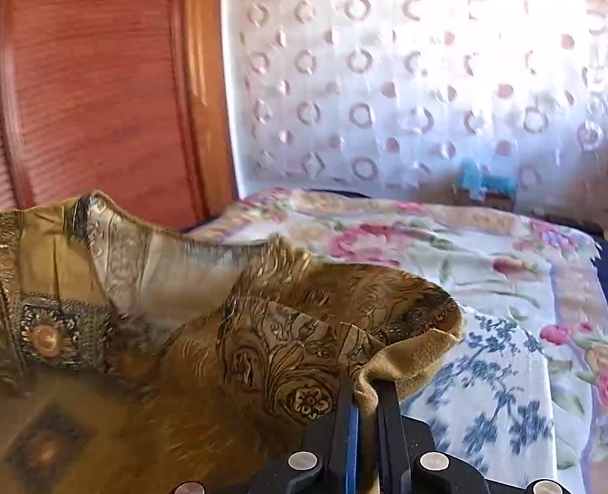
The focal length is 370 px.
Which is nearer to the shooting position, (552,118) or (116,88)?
(116,88)

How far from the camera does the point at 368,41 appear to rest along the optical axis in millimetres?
1714

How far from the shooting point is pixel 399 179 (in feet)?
6.472

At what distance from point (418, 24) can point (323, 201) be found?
110.0 cm

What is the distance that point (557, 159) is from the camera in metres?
1.546

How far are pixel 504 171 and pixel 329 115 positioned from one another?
0.993 m

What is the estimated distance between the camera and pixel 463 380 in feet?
0.918

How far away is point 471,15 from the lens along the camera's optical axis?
144.6 centimetres

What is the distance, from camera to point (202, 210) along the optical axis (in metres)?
1.394

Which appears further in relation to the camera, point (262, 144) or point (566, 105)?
point (262, 144)

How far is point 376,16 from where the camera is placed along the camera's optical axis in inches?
64.58

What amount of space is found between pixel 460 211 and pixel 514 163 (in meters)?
0.730

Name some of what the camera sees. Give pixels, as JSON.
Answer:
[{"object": "floral sheet", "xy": [488, 308]}]

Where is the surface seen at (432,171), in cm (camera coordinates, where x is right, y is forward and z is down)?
(67.7, 188.4, -42.3)

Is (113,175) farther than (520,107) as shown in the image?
No

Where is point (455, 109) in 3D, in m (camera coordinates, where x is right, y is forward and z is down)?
(0.741, 1.699, -0.736)

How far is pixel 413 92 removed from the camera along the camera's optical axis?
1.745 metres

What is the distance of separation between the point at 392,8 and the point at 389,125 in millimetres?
659
